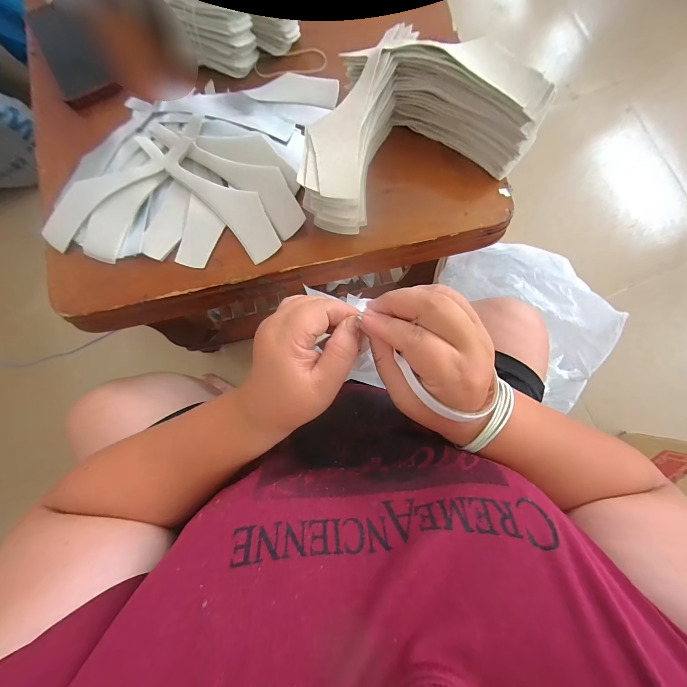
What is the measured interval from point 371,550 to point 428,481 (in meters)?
0.059

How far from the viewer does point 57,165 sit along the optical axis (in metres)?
0.408

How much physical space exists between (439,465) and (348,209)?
0.273 m

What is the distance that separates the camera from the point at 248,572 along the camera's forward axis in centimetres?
15.9

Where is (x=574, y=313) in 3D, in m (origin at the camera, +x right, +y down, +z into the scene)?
(0.406, -0.052, 0.525)

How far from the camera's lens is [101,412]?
1.238ft

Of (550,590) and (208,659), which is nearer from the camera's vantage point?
(208,659)

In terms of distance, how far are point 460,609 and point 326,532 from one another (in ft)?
0.259

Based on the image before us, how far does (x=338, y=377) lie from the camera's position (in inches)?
8.14

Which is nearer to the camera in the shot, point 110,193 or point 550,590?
point 550,590

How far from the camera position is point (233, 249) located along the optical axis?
385 mm

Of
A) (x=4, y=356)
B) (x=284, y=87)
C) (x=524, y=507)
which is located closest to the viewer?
(x=524, y=507)

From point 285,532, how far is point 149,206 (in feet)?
1.375

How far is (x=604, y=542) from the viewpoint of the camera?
203mm

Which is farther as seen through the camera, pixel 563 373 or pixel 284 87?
pixel 563 373

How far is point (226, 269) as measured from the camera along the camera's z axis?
383 millimetres

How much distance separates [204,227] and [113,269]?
12.5 centimetres

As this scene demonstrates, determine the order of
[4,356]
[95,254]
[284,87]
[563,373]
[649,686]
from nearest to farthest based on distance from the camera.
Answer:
[649,686]
[95,254]
[284,87]
[563,373]
[4,356]

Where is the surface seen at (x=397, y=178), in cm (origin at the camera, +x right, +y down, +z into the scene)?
(7.4, -22.5, 40.8)

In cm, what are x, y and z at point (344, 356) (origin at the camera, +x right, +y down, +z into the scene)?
(0.1, 0.9, 20.3)

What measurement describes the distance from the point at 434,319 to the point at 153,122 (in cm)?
44.4

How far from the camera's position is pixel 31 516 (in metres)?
0.223

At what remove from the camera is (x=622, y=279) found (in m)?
0.876
